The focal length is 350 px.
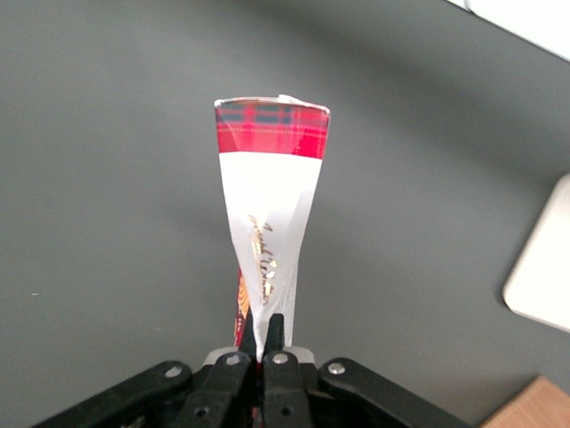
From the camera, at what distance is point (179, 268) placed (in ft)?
1.927

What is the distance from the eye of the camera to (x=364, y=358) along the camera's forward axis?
2.121 feet

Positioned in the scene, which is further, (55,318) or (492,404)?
(492,404)

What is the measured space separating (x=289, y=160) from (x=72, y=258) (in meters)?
0.573

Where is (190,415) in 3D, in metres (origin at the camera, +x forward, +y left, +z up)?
(0.083, 0.024, -0.048)

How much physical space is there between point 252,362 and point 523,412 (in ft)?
2.540

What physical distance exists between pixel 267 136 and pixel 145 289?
21.15 inches

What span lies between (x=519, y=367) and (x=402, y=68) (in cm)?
61.0

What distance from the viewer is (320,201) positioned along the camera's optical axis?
0.578 m

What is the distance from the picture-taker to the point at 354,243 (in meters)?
0.597

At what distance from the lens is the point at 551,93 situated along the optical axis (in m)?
0.564

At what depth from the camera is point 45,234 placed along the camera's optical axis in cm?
56.0

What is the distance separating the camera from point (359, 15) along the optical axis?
20.50 inches

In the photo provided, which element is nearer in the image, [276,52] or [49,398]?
[276,52]

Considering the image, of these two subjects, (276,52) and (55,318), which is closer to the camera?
(276,52)

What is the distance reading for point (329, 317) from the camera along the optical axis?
624mm

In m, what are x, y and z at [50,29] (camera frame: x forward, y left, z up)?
(0.500, 0.344, 0.274)

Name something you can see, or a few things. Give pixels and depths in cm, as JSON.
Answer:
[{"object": "red cookie box", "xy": [268, 232], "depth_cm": 13.2}]
